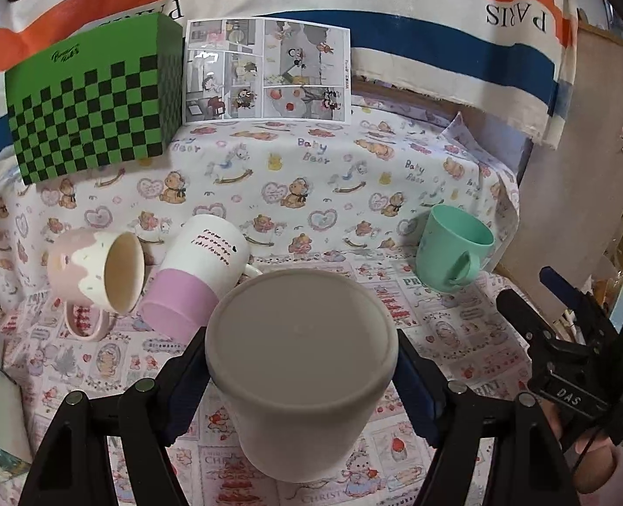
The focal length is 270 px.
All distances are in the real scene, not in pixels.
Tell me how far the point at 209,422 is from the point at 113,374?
0.101 m

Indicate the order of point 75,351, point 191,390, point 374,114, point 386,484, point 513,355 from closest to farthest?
point 191,390, point 386,484, point 75,351, point 513,355, point 374,114

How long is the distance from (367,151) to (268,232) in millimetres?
146

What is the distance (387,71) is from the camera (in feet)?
0.989

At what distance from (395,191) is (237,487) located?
34.7cm

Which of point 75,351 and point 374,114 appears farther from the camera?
point 374,114

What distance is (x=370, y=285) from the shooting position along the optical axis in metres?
0.313

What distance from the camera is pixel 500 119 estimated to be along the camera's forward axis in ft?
0.835

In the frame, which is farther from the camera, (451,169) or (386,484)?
(451,169)

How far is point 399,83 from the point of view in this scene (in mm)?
304

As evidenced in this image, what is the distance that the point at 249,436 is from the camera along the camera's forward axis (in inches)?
3.59

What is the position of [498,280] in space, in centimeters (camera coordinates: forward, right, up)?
(35.6, 30.4, -4.2)

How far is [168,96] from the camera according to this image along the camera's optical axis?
0.194 meters

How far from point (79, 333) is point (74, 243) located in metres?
0.092

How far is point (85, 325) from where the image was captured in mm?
201

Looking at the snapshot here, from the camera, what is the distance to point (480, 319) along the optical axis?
285 mm

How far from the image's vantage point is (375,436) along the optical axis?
0.171 m

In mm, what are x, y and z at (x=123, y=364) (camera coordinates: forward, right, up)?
(183, -168, -99)

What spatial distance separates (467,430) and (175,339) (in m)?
0.231

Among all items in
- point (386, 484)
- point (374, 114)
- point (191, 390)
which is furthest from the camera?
point (374, 114)

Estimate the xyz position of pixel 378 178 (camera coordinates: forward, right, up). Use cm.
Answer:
(30.2, 8.0, 8.8)

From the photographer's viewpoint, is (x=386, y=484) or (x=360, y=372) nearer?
(x=360, y=372)

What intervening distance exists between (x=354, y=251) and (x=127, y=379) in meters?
0.310
